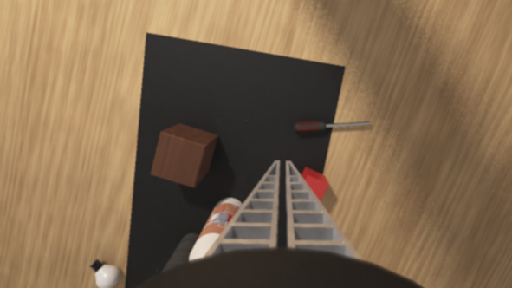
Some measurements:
Which way should you move, and how far in each direction, so you point directly at the spot at (411, 173)?
Right 18.1 cm / down 7.0 cm.

Teleop check — nudging the hand 8 cm forward, would it still be short of the screwdriver? Yes or no?
Yes.

Side of the block at (315, 182) with respect to the end effector: left or right?
Right.

How far across, left or right, is the block at (184, 154) from the jaws?
Left 11.6 cm.

remaining TCP advance to the block at (315, 182)?
~12.5 cm.

To have my jaws aim straight at the bulb, which way in my camera view: up or down?
Down.

